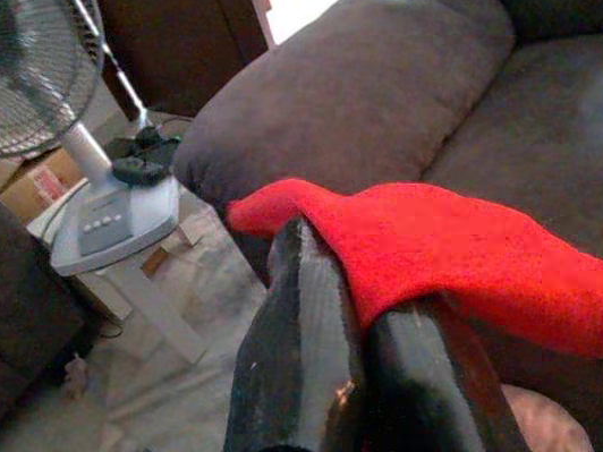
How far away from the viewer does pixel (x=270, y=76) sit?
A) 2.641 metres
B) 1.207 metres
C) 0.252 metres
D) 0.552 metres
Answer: D)
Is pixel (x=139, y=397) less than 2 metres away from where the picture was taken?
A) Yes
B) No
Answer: A)
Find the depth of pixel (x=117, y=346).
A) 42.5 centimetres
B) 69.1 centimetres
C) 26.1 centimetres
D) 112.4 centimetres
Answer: D)
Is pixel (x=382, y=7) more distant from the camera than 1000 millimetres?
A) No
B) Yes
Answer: A)
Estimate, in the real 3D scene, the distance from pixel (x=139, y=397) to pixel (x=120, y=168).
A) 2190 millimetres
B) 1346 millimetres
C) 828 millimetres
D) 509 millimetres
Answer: D)
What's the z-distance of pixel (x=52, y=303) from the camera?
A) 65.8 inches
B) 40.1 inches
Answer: B)
